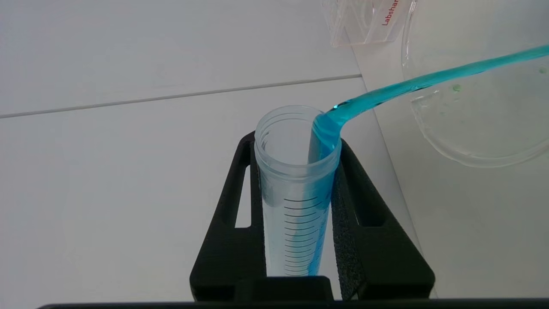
1. I wonder if the spot at column 147, row 44 is further away from the camera than the spot at column 414, row 67.
yes
2. Along the viewing direction, how far away is the spot at column 80, row 265 in inches? Answer in a sentence.
From the viewpoint of this photo, the spot at column 80, row 265 is 12.5 in away.
3. Which would the camera see as farther away: the spot at column 82, row 219 or the spot at column 50, row 72? Answer in a sentence.
Checking the spot at column 82, row 219 against the spot at column 50, row 72, the farther from the camera turns out to be the spot at column 50, row 72.
4. Checking: how far is the spot at column 414, row 67 from the spot at column 50, row 72 in inches? Answer in a sentence.
The spot at column 414, row 67 and the spot at column 50, row 72 are 19.5 in apart.
5. The spot at column 82, row 219 and the spot at column 458, row 62: distance in inches? Answer in a sentence.
A straight line from the spot at column 82, row 219 to the spot at column 458, row 62 would be 17.1 in long.
6. Tell me how far into the scene the spot at column 458, row 62 sits, measured from the camera. I need it in inches. Answer in a sentence.
Looking through the camera, the spot at column 458, row 62 is about 9.3 in away.
